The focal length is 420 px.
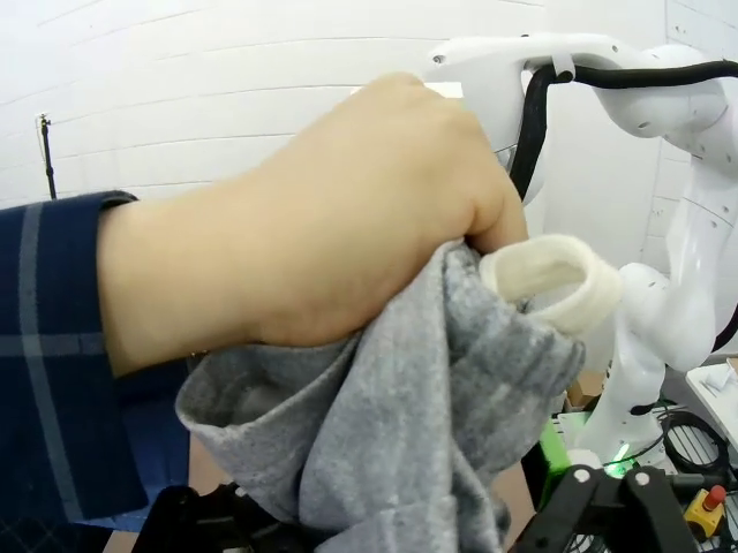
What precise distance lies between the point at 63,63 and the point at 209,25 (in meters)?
0.805

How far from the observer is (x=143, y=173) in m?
1.643

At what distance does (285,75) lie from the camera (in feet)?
4.873

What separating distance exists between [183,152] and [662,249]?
7.199 feet

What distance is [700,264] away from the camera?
1.533 ft

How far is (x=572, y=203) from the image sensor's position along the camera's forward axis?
1555 mm

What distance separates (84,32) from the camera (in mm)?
1360

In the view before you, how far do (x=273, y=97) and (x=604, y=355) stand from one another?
74.33 inches

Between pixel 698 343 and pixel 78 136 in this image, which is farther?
pixel 78 136

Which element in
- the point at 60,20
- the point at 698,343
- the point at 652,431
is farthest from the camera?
the point at 60,20

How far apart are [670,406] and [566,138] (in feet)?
3.551

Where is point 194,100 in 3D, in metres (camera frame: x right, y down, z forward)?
(-0.716, -0.748, 1.520)

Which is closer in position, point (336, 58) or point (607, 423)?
point (607, 423)

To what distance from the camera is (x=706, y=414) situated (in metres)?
0.754

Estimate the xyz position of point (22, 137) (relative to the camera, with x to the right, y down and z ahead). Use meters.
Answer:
(-1.809, -0.752, 1.551)

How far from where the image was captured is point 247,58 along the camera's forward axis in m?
1.456

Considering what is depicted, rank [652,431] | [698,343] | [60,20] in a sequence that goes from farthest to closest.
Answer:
[60,20]
[652,431]
[698,343]

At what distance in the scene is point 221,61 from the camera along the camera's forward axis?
4.782 ft

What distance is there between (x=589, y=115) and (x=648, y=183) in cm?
42.0

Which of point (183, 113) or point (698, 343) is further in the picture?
point (183, 113)

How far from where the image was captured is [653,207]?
1526 millimetres

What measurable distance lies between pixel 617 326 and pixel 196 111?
165.7 cm

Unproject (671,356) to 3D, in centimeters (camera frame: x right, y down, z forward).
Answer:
(46.5, 11.6, 50.7)
